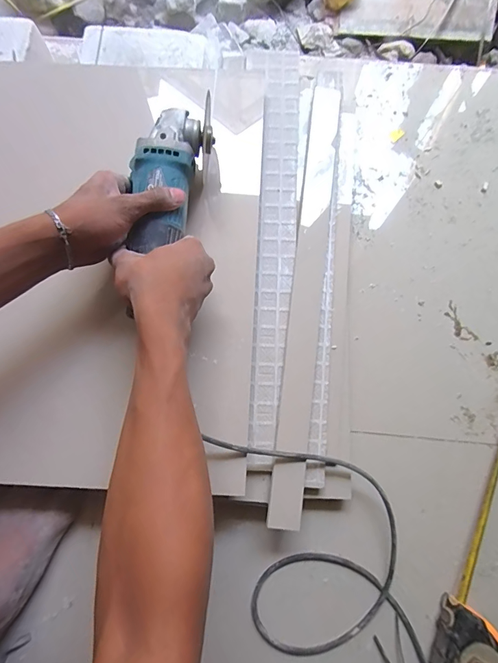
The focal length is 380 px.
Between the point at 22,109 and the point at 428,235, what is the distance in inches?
26.92

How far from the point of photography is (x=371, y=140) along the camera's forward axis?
1.963 ft

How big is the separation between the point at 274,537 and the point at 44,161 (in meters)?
0.767

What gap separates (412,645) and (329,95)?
0.743 metres

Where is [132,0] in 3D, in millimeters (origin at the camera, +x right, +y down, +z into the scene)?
(-229, -651, 752)

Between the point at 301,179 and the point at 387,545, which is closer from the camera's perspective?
the point at 387,545

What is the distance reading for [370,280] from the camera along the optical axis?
559 millimetres

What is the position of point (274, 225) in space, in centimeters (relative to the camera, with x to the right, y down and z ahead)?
(3.4, -14.4, 52.2)

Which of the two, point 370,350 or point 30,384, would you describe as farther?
point 370,350

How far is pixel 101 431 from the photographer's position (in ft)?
1.490

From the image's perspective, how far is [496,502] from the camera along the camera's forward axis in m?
0.503

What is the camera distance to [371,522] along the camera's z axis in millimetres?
485

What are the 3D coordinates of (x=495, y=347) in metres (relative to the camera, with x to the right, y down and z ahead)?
(0.345, 0.023, 0.537)

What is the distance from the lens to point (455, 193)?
1.910ft

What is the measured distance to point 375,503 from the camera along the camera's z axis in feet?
1.591

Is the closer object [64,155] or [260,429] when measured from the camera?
[260,429]

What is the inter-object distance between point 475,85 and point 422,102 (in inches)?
3.50

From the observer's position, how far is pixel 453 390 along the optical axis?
530 millimetres

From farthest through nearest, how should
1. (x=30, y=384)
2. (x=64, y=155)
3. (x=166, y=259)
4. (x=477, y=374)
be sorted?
(x=64, y=155) → (x=477, y=374) → (x=30, y=384) → (x=166, y=259)

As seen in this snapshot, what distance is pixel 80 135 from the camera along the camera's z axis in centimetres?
68.1

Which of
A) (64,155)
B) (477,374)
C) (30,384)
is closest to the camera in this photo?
(30,384)

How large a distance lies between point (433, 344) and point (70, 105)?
674 mm

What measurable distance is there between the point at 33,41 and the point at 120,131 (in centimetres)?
15.8
